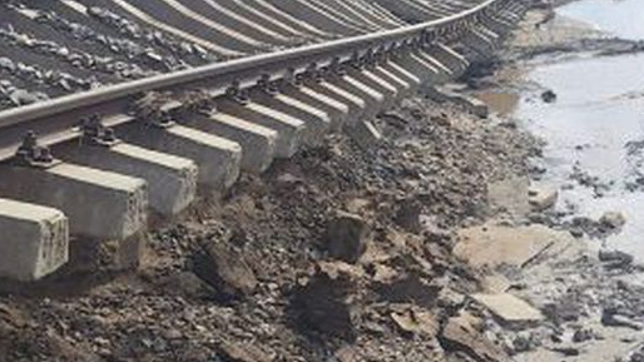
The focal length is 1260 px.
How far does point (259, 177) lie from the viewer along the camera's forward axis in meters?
7.61

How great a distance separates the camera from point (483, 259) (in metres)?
8.84

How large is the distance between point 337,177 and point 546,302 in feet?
5.61

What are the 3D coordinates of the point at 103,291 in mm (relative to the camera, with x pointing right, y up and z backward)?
(-956, -484, -5692)

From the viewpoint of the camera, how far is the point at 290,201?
7.67 metres

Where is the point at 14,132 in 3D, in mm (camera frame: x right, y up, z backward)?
(-1314, 213, -5570)

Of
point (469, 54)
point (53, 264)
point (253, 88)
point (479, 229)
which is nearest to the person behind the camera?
point (53, 264)

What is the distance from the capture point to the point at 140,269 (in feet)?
19.6

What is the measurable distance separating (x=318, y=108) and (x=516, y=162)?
4.04 metres

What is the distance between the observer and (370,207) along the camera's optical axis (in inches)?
326

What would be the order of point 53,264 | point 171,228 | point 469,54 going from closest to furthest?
1. point 53,264
2. point 171,228
3. point 469,54

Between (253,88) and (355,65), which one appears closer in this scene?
(253,88)

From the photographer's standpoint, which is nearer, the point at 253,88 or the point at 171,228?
the point at 171,228

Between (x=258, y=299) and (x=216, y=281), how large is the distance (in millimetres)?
243

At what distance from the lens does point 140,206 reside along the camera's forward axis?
508 cm

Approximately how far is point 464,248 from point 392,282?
1789 millimetres

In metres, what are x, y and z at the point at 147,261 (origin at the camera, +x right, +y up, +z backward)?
(-0.82, -0.38, -6.07)

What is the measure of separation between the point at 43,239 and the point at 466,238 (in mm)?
5225

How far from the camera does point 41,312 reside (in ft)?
17.5

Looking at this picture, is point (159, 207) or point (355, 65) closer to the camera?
point (159, 207)

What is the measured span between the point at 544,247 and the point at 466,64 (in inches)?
218

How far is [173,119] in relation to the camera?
649 cm

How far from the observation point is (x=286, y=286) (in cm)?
666
